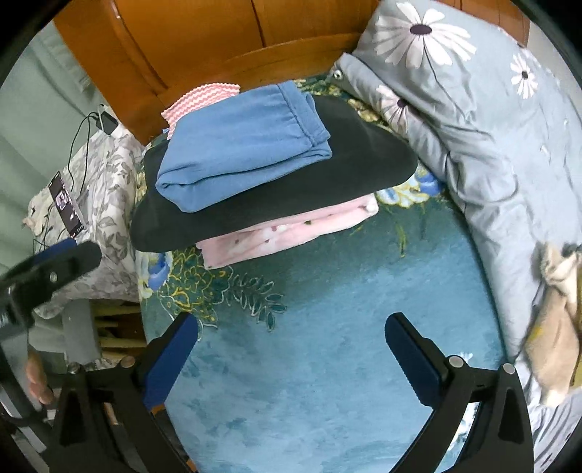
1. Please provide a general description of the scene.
The scene shows a bed with a teal floral sheet and a wooden headboard, with a stack of folded fabric items near the head of the bed. Daisy-patterned bedding lies on the right, and a cloth-covered surface holding a small dark device and cables stands on the left. Black gripper parts are visible along the lower and left edges of the view.
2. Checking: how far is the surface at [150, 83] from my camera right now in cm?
32.7
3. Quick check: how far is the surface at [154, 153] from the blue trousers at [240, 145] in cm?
19.4
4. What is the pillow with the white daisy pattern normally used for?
Resting the head
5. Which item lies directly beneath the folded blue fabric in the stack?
A folded black garment lies directly beneath the folded blue fabric.
